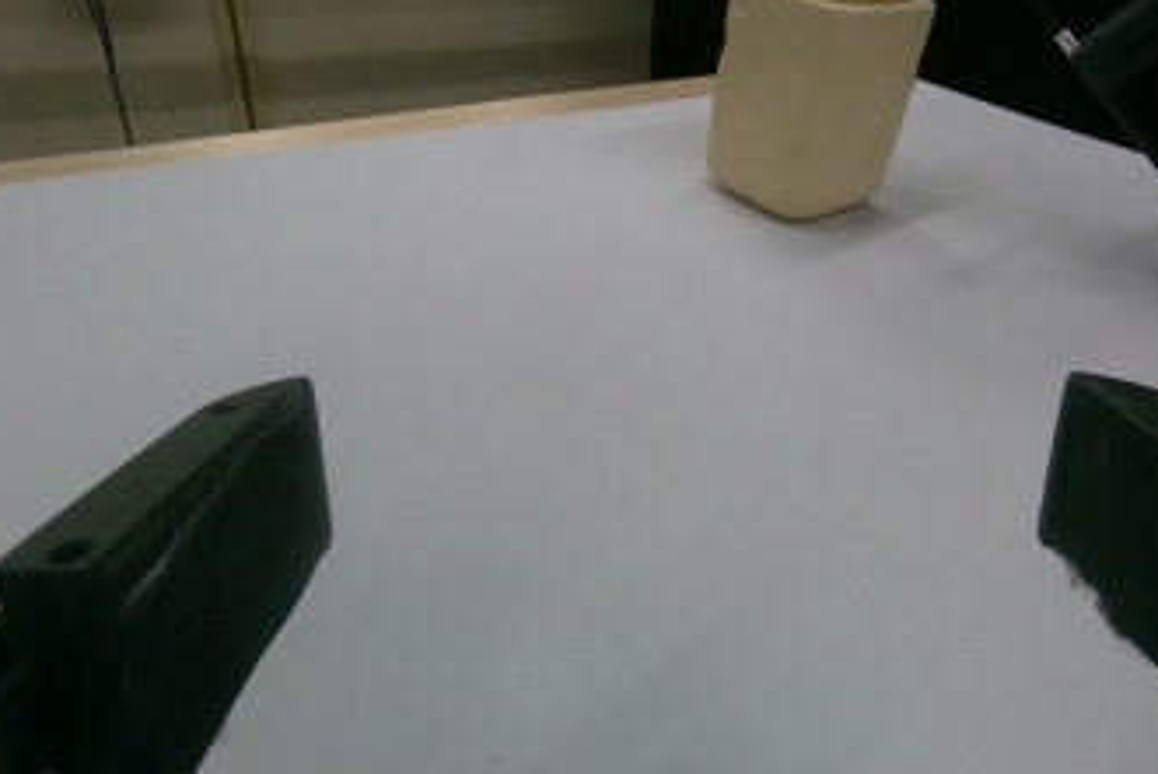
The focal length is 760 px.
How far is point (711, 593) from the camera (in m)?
0.20
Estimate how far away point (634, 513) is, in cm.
22.7
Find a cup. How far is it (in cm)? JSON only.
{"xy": [827, 33], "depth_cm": 34.9}
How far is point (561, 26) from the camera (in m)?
1.73
